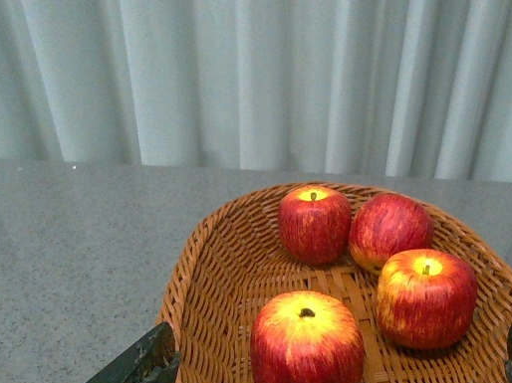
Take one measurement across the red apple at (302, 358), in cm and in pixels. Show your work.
Actual size ≈ 6.3 cm
Edges: (251, 358), (364, 358)
Size in the image = 364 − 251 = 113 px
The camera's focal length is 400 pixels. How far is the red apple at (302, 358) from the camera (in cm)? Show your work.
Depth = focal length × actual size / size in the image = 400 × 6.3 / 113 = 22.3 cm
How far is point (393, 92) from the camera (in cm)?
61.5
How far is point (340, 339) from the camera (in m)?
0.217
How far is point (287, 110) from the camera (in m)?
0.638
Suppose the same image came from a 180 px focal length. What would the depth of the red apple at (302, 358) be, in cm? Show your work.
Depth = focal length × actual size / size in the image = 180 × 6.3 / 113 = 10.0 cm
